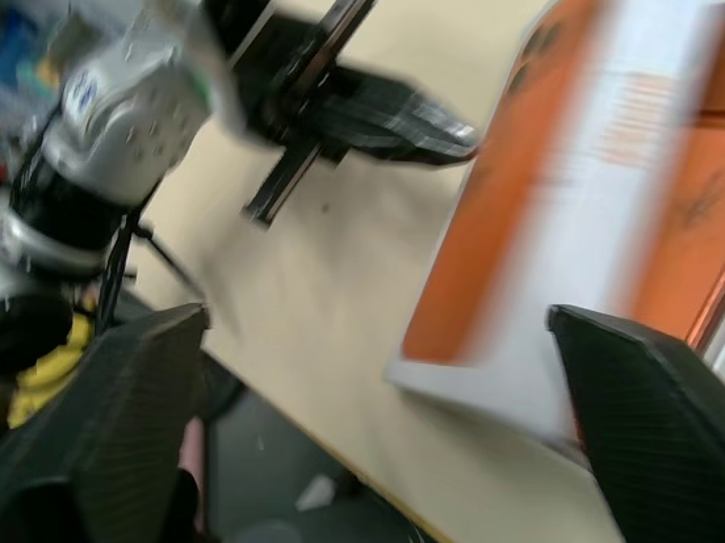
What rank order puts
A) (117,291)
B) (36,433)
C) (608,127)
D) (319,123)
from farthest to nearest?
(117,291) > (319,123) > (608,127) > (36,433)

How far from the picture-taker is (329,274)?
29.0 cm

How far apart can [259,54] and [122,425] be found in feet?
0.565

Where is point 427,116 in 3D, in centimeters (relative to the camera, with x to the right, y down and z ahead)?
(2.3, -5.6, 18.8)

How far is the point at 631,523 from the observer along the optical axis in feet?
0.245

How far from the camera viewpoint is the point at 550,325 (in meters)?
0.107

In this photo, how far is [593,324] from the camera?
8.9 centimetres

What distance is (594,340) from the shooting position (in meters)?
0.087

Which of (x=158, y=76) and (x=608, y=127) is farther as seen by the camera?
(x=158, y=76)

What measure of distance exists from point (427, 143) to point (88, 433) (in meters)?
0.153

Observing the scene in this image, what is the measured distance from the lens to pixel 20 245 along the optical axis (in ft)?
0.856

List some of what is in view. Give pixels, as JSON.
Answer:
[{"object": "lid", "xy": [562, 190]}]

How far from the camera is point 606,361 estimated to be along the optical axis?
0.271 ft

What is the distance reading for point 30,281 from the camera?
266mm

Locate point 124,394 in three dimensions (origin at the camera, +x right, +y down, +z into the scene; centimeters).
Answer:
(-3.0, 1.5, 6.3)

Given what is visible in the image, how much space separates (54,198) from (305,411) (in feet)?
0.539
